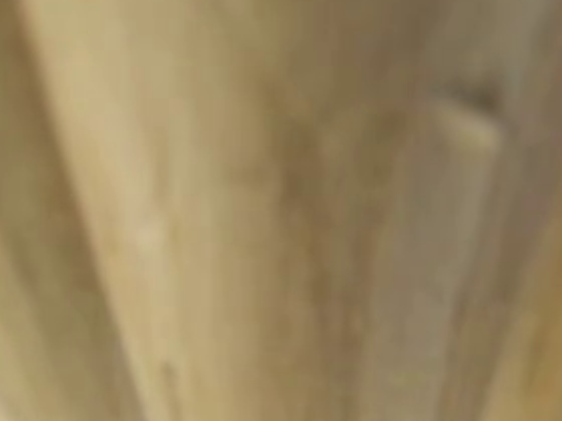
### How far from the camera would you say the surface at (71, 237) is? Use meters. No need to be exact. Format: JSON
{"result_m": 0.04}

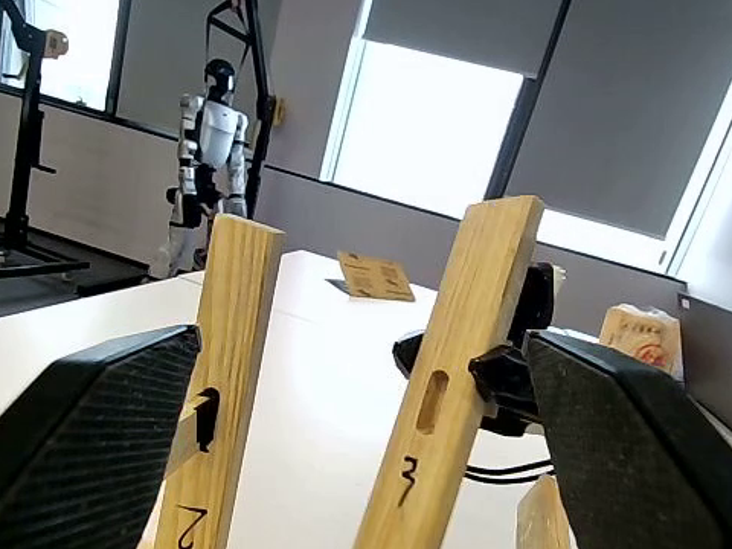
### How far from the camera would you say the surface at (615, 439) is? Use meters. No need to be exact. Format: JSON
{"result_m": 0.06}

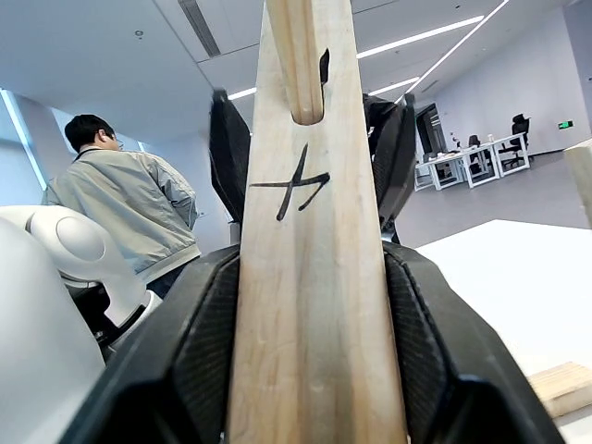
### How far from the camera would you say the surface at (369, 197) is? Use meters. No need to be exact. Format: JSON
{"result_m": 0.09}

